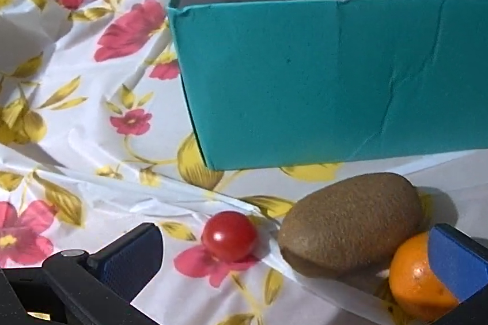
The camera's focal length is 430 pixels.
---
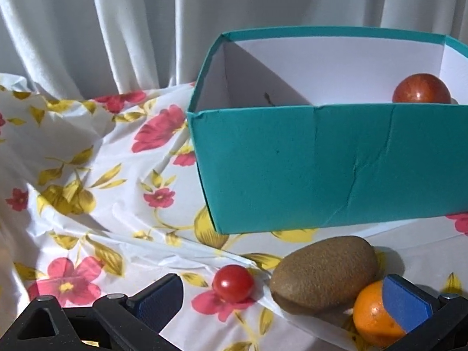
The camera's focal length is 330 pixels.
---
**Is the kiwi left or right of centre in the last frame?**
Right

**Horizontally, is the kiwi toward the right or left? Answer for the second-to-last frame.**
Right

